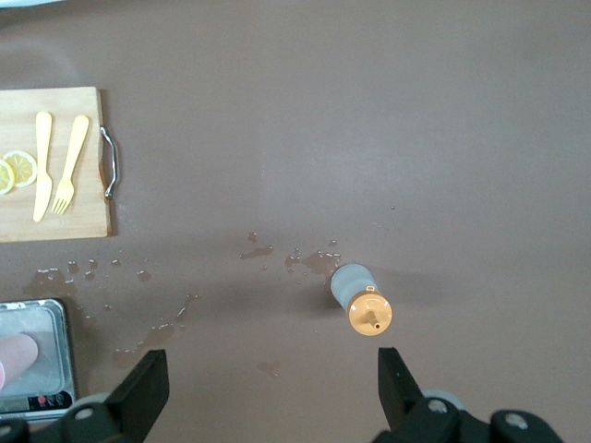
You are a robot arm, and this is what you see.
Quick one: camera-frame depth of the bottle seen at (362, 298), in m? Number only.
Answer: 0.439
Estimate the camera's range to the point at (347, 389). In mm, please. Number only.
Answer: 609
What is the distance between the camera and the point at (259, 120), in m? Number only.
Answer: 0.578
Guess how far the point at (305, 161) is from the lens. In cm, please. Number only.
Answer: 58.2
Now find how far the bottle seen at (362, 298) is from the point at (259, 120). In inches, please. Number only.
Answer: 12.8
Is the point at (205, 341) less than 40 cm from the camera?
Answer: Nope.
